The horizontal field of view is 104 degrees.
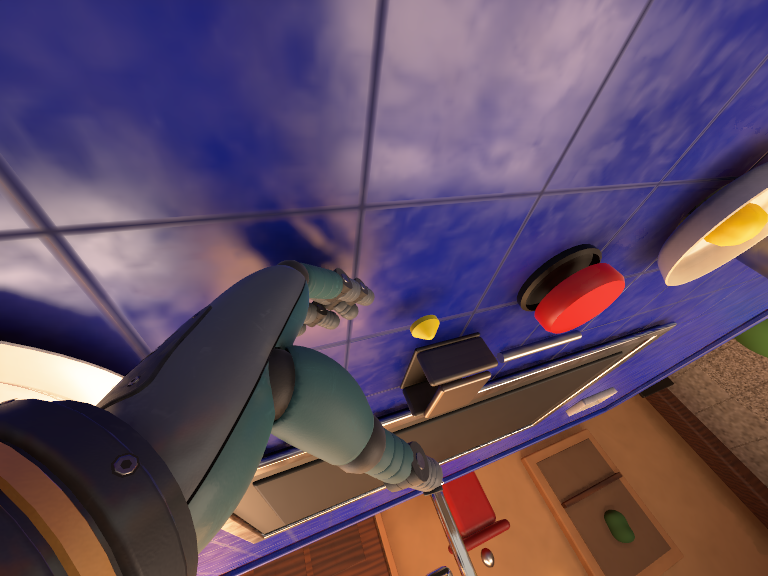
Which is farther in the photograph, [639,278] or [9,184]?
[639,278]

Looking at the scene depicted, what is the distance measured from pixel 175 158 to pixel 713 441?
217.85 inches

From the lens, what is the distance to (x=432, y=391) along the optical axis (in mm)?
453

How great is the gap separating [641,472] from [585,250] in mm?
4917

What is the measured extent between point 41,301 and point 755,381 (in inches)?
221.75

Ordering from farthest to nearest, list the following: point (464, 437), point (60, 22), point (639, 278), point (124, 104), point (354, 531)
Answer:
point (354, 531) → point (464, 437) → point (639, 278) → point (124, 104) → point (60, 22)

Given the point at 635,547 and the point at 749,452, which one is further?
the point at 749,452

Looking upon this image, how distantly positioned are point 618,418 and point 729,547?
142.0 centimetres

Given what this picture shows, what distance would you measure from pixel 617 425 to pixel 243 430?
17.502 feet

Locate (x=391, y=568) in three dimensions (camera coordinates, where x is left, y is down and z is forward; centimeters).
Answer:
(-6.6, 246.7, 266.5)

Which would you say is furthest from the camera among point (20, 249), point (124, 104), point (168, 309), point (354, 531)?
point (354, 531)

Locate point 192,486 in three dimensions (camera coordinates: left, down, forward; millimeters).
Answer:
(39, 40, 61)

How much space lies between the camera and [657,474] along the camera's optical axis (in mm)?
3647

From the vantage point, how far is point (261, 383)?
0.08 meters

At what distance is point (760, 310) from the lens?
1.35 m

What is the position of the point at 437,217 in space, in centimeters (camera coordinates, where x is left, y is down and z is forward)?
(-4.1, -5.4, 23.3)

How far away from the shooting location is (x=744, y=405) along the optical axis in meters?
3.58

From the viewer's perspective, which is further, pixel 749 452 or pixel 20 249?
pixel 749 452

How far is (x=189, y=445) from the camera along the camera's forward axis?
0.208 feet

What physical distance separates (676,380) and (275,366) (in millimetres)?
5892

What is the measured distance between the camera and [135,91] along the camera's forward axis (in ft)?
0.40

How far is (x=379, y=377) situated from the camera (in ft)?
1.35

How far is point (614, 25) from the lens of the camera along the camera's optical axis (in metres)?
0.17
